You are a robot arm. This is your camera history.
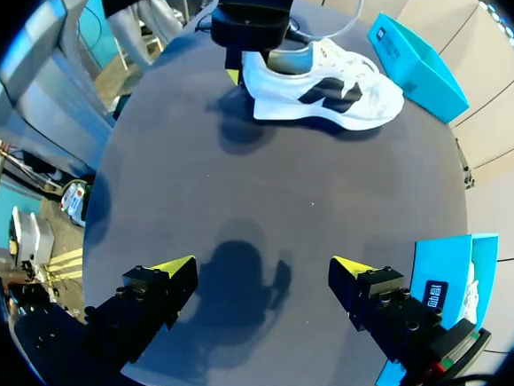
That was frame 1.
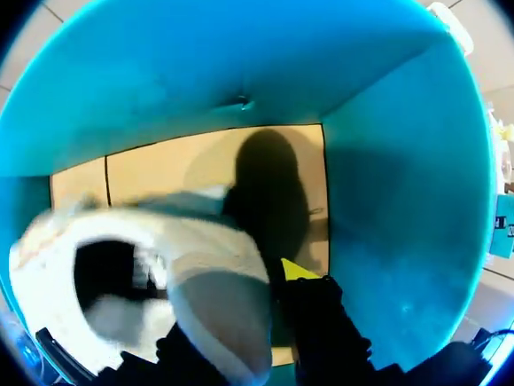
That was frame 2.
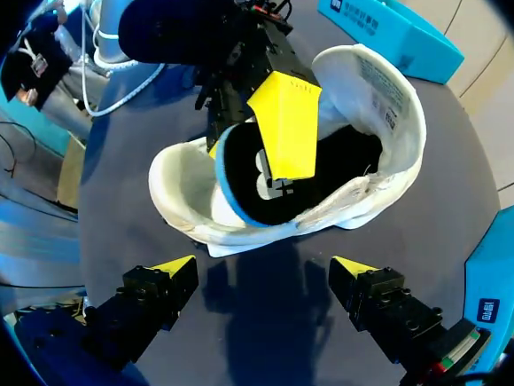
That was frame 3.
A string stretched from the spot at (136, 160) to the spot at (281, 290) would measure 26.1cm.
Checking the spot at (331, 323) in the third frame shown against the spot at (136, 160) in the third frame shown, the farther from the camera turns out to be the spot at (136, 160) in the third frame shown.
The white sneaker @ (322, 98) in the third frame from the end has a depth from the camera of 23.1cm.
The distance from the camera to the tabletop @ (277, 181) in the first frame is 27.7cm.
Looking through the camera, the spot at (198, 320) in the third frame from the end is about 22.2cm away.
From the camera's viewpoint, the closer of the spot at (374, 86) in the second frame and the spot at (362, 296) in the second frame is the spot at (374, 86) in the second frame.
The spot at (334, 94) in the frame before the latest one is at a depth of 9.1cm.
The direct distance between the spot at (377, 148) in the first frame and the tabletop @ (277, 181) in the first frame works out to 22.1cm.
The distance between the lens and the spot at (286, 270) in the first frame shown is 24.8cm.
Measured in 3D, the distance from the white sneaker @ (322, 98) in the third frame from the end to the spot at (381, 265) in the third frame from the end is 28.9cm.
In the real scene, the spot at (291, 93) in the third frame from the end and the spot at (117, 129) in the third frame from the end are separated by 33.6cm, point to point.
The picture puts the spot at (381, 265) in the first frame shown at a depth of 25.5cm.
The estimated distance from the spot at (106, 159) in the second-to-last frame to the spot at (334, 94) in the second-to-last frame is 20.5cm.
